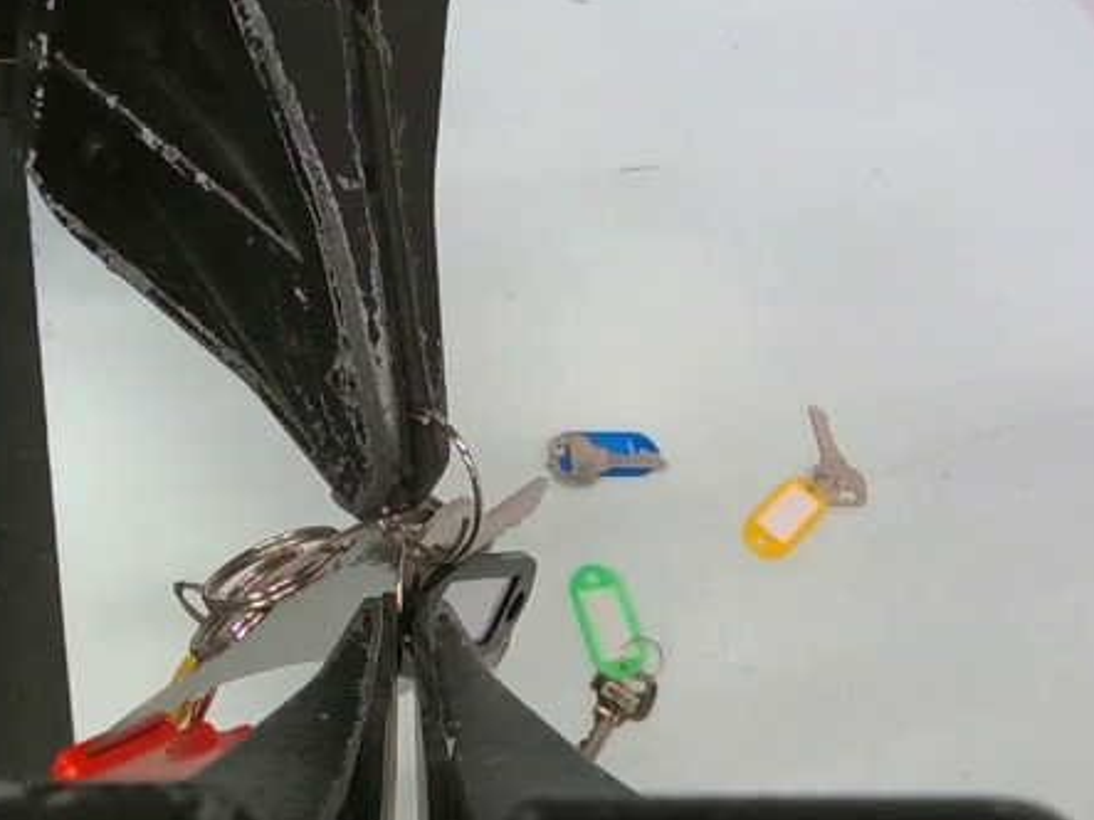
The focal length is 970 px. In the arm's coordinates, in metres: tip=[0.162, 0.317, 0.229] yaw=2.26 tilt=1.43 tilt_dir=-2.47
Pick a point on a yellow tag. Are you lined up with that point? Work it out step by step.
Yellow tag: at (793, 505)
Spot straight below the gripper: (406, 619)
Error right in the image ≈ 0.201 m
Error up in the image ≈ 0.159 m
Image right, in the arm's axes = (cos(yaw), sin(yaw)) = (cos(2.26), sin(2.26)) = (-0.636, 0.772)
Image up, in the arm's axes = (-sin(yaw), cos(yaw)) = (-0.772, -0.636)
Move = error right × image right + error up × image up = 0.201 × (-0.636, 0.772) + 0.159 × (-0.772, -0.636) = (-0.251, 0.054) m
Goal = tip + move = (0.162, 0.317) + (-0.251, 0.054) = (-0.089, 0.371) m
Distance to move = √((-0.251)² + 0.054²) = 0.257 m
Lined up (within 0.02 m)? 0.257 ≥ 0.02, so no
